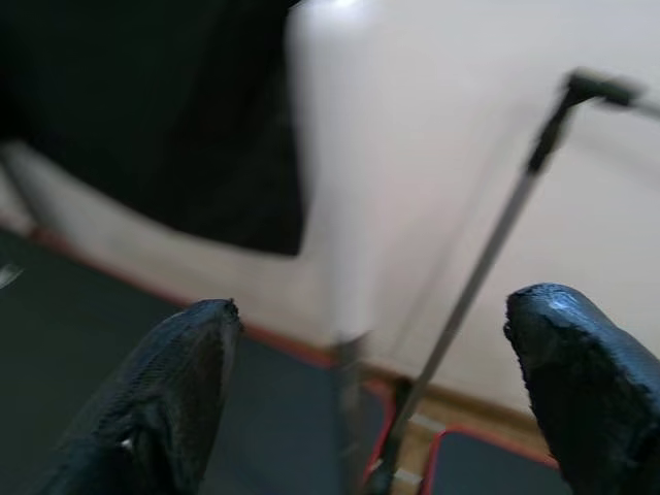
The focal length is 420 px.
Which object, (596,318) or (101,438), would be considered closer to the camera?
(101,438)

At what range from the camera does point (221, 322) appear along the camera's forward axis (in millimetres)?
91

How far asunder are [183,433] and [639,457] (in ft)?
0.233

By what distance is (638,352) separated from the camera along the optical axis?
0.070 m

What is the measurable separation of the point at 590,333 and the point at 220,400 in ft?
0.244

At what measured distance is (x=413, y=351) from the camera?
34.19 inches

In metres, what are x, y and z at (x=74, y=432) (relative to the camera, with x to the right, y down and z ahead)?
(-0.039, 0.028, 0.063)

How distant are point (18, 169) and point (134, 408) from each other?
100.2cm

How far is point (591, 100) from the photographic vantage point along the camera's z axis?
43.1cm

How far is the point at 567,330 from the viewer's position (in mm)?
78

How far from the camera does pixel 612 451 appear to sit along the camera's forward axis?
0.219ft

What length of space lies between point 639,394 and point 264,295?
0.827m

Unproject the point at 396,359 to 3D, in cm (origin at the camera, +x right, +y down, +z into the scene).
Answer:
(13.7, 24.8, 89.7)

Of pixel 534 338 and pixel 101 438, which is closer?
pixel 101 438

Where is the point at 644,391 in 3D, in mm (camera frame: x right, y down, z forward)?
(46, 22, 62)

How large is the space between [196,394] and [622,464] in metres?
0.071

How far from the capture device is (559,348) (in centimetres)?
7.9

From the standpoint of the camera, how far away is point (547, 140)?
1.606 feet

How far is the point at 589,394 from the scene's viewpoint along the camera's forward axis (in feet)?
0.239
